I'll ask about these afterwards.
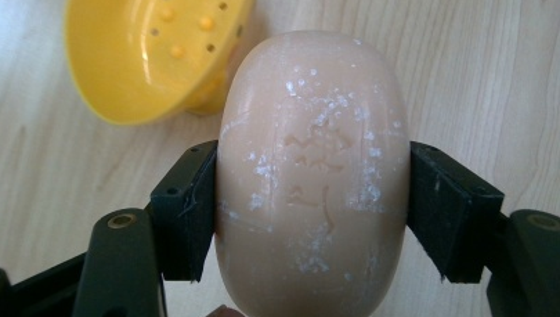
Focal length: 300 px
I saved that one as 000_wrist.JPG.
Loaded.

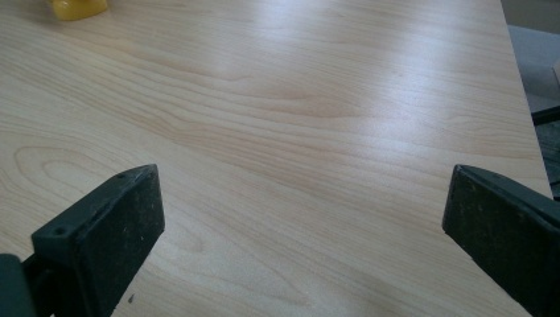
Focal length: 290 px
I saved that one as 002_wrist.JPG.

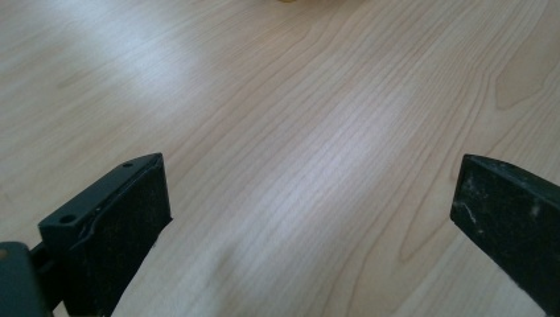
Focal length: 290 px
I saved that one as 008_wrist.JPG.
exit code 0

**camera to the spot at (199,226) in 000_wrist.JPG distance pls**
Depth: 7.6 cm.

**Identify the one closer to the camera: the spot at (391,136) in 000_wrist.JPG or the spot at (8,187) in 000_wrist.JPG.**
The closer one is the spot at (391,136) in 000_wrist.JPG.

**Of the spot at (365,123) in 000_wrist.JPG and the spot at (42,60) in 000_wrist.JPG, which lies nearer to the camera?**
The spot at (365,123) in 000_wrist.JPG, I think.

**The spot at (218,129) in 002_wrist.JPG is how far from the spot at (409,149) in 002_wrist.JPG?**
The distance is about 13.6 cm.

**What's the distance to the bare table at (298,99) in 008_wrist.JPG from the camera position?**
Close to 17.5 cm.

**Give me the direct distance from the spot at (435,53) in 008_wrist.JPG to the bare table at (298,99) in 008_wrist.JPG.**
Roughly 9.7 cm in a straight line.

